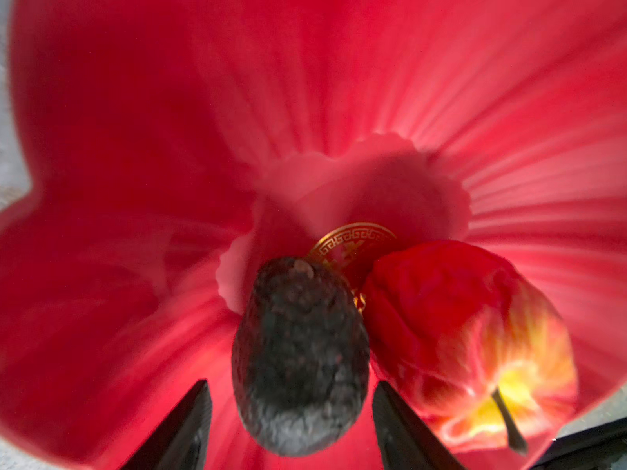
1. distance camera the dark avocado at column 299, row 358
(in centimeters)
Roughly 8.8 cm.
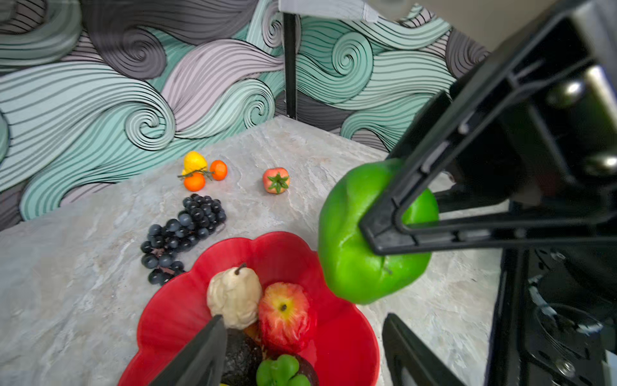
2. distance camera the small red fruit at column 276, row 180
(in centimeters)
Roughly 44.8 cm.
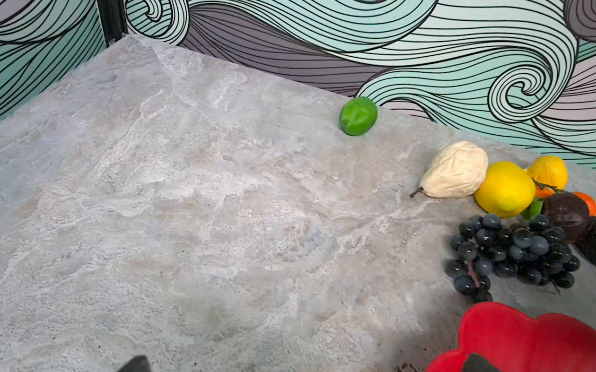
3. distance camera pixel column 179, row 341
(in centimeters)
Roughly 25.7 cm.
